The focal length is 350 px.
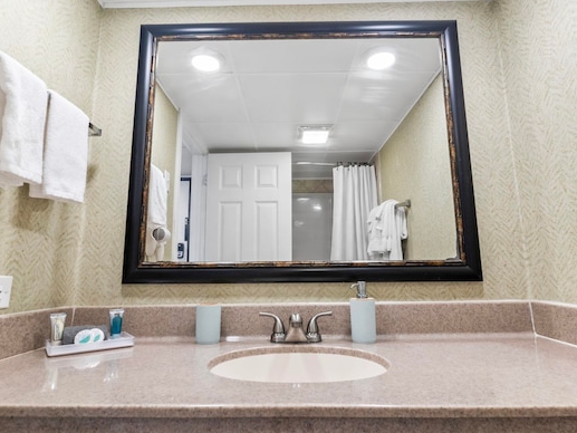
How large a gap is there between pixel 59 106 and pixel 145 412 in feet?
2.94

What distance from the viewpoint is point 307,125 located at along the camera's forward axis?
1.31 m

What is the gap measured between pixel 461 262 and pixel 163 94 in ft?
4.17

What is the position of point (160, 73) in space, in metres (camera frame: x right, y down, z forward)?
(-0.50, -0.56, 1.35)

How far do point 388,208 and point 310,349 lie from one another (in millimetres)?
564

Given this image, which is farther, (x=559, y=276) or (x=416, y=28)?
(x=416, y=28)

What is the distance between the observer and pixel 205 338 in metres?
1.10

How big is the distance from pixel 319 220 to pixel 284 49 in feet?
2.25

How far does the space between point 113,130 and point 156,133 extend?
0.55 feet

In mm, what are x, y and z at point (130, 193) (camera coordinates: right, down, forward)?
(-579, -84, 1277)

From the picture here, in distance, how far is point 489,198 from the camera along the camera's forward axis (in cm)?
127

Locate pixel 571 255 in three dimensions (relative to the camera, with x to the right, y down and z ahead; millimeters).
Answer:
(832, 112, 1026)

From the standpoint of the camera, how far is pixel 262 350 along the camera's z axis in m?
1.06

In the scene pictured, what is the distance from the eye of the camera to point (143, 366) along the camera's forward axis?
84 centimetres

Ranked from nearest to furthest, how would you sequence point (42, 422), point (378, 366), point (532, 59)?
point (42, 422) < point (378, 366) < point (532, 59)

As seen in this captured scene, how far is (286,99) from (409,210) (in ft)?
2.03

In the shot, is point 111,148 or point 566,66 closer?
point 566,66

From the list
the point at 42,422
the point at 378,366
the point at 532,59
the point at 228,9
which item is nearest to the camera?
the point at 42,422

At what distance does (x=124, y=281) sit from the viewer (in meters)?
1.23

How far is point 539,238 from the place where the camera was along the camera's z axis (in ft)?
3.83

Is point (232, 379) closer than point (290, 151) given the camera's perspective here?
Yes

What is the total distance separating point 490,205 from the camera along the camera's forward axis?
4.16 feet

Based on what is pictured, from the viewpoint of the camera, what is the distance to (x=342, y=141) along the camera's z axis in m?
1.30
